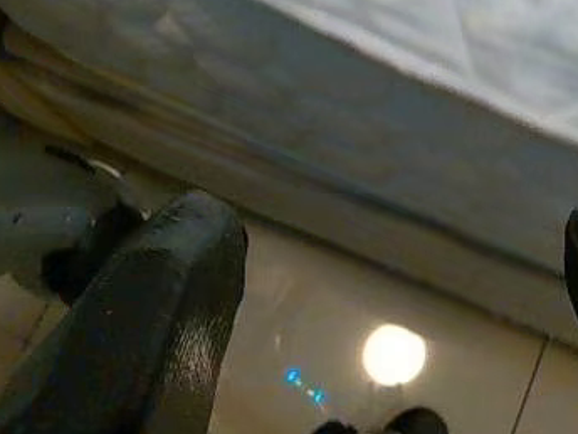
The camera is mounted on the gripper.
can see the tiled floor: 1
